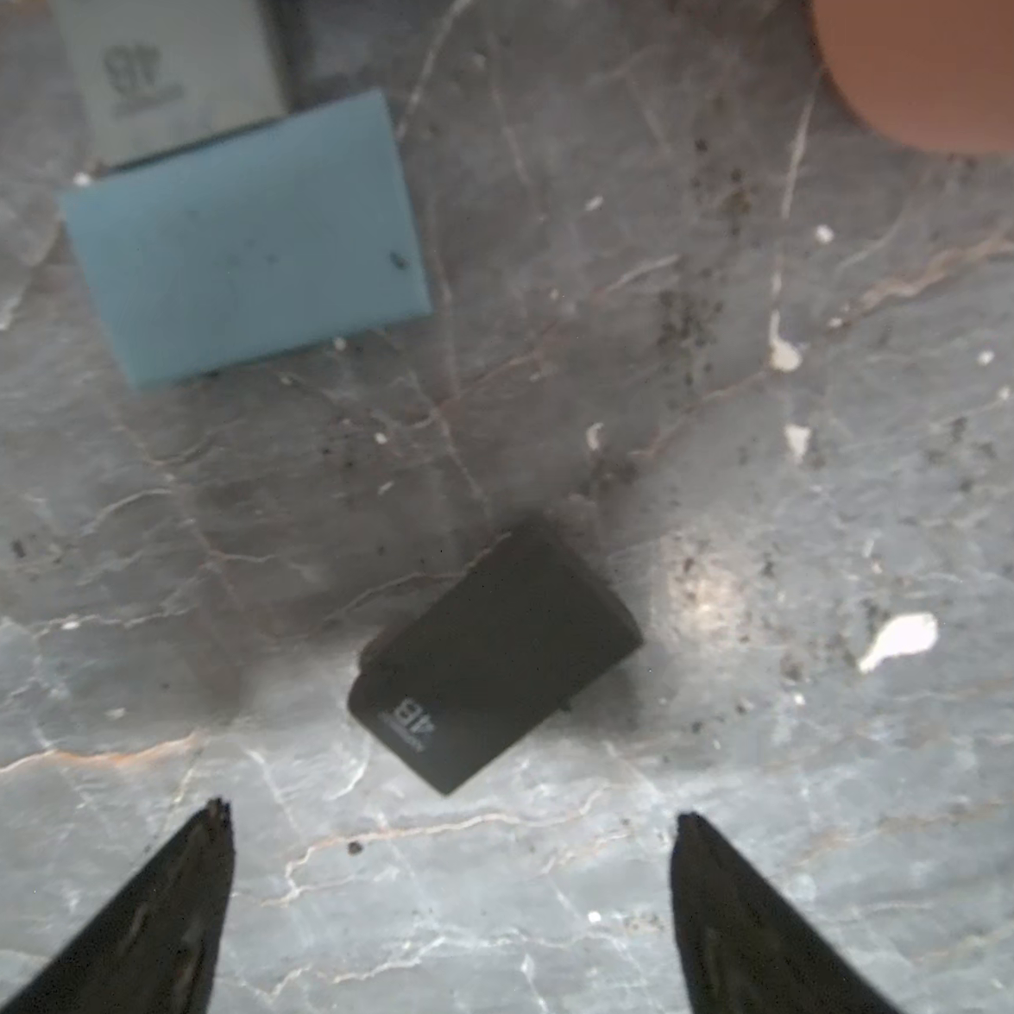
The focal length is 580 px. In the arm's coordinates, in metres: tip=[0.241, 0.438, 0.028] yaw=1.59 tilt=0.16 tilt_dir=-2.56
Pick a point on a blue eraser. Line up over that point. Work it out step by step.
Blue eraser: at (247, 241)
Where the gripper would land: (467, 791)
Gap right in the image ≈ -0.030 m
Gap up in the image ≈ 0.085 m
Image right, in the arm's axes = (cos(yaw), sin(yaw)) = (cos(1.59), sin(1.59)) = (-0.019, 1.000)
Image up, in the arm's axes = (-sin(yaw), cos(yaw)) = (-1.000, -0.019)
Move = gap right · image right + gap up · image up = -0.030 · (-0.019, 1.000) + 0.085 · (-1.000, -0.019) = (-0.084, -0.032) m
Goal = tip + move = (0.241, 0.438) + (-0.084, -0.032) = (0.157, 0.406) m
Distance to move = √((-0.084)² + (-0.032)²) = 0.090 m
Already lined up (within 0.02 m)? 0.090 ≥ 0.02, so no
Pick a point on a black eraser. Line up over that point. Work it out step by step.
Black eraser: at (493, 672)
Where the gripper would land: (467, 791)
Gap right in the image ≈ 0.003 m
Gap up in the image ≈ 0.023 m
Image right, in the arm's axes = (cos(yaw), sin(yaw)) = (cos(1.59), sin(1.59)) = (-0.019, 1.000)
Image up, in the arm's axes = (-sin(yaw), cos(yaw)) = (-1.000, -0.019)
Move = gap right · image right + gap up · image up = 0.003 · (-0.019, 1.000) + 0.023 · (-1.000, -0.019) = (-0.023, 0.003) m
Goal = tip + move = (0.241, 0.438) + (-0.023, 0.003) = (0.218, 0.441) m
Distance to move = √((-0.023)² + 0.003²) = 0.023 m
Already lined up (within 0.02 m)? 0.023 ≥ 0.02, so no
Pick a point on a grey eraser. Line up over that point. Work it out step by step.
Grey eraser: at (171, 61)
Where the gripper would land: (467, 791)
Gap right in the image ≈ -0.038 m
Gap up in the image ≈ 0.104 m
Image right, in the arm's axes = (cos(yaw), sin(yaw)) = (cos(1.59), sin(1.59)) = (-0.019, 1.000)
Image up, in the arm's axes = (-sin(yaw), cos(yaw)) = (-1.000, -0.019)
Move = gap right · image right + gap up · image up = -0.038 · (-0.019, 1.000) + 0.104 · (-1.000, -0.019) = (-0.103, -0.040) m
Goal = tip + move = (0.241, 0.438) + (-0.103, -0.040) = (0.138, 0.398) m
Distance to move = √((-0.103)² + (-0.040)²) = 0.110 m
Already lined up (within 0.02 m)? 0.110 ≥ 0.02, so no
